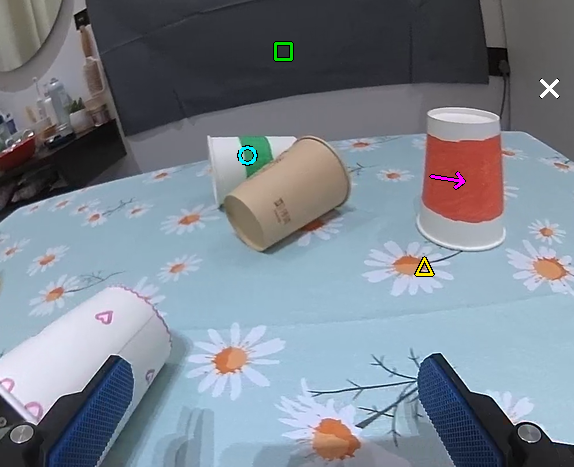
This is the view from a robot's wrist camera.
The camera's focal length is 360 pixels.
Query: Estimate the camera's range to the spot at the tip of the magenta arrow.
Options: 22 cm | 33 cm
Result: 22 cm
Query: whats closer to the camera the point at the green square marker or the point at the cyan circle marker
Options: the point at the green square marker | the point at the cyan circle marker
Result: the point at the cyan circle marker
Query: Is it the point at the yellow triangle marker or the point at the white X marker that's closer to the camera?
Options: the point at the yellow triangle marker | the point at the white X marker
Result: the point at the yellow triangle marker
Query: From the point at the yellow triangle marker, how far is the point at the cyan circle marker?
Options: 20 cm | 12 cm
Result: 20 cm
